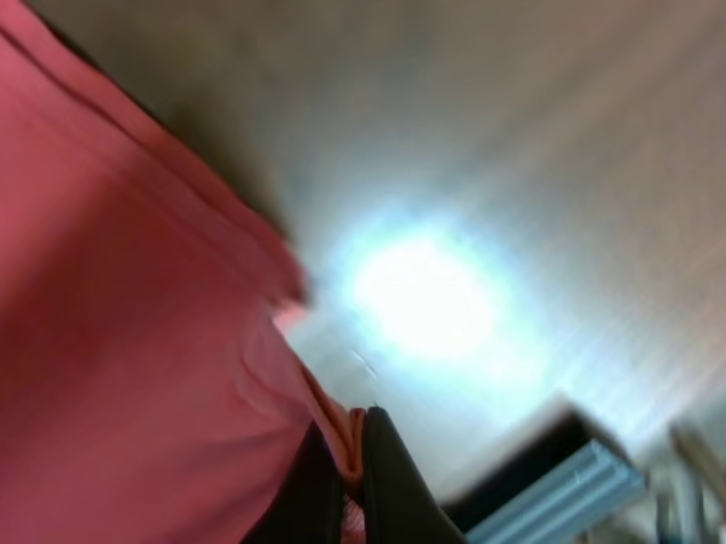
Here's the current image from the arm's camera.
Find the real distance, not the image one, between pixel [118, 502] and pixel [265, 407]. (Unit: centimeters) My estimate is 9 centimeters.
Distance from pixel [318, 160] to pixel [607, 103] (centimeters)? Roughly 12 centimeters.
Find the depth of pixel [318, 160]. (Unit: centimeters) Close to 19 centimeters.
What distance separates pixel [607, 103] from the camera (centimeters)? I'd estimate 20 centimeters.
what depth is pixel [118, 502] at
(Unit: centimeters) I'd say 23 centimeters.
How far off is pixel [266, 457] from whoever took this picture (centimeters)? Somewhere near 24 centimeters.
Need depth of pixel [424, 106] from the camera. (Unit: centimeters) I'd say 19 centimeters.
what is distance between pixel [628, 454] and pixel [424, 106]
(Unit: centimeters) Somewhere around 26 centimeters.
